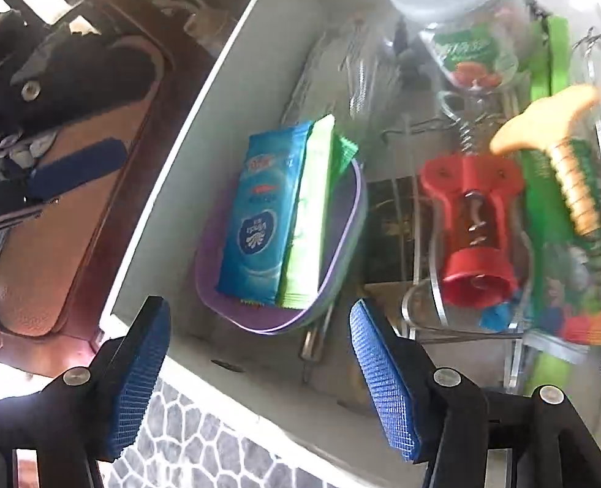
Q: Distance of the point at (64, 401) from the lens? I need it in centimeters. Tell me briefly.
A: About 6.4 centimeters.
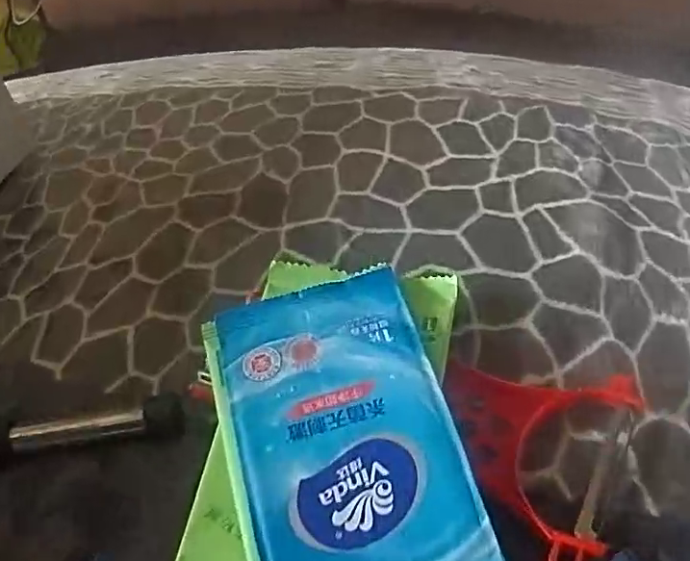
Q: Distance of the point at (230, 373) from the lens? I need it in centimeters. Tell me briefly.
A: About 18.9 centimeters.
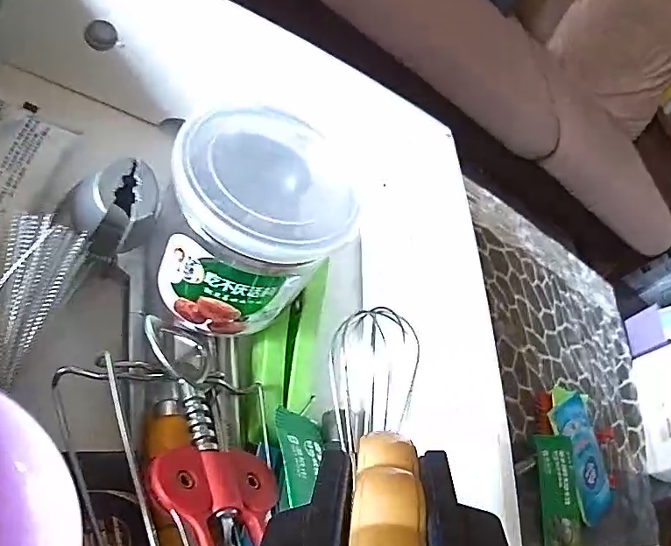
Q: Distance of the point at (45, 329) from the lens? I need it in centimeters. Tell me briefly.
A: About 20.6 centimeters.
